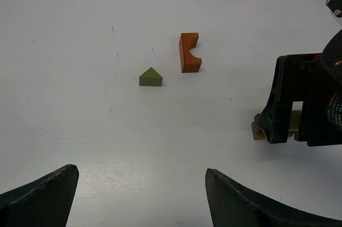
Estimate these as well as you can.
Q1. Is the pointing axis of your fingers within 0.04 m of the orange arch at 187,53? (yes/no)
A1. No.

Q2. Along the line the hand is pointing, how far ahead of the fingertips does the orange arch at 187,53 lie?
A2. Estimated 0.286 m.

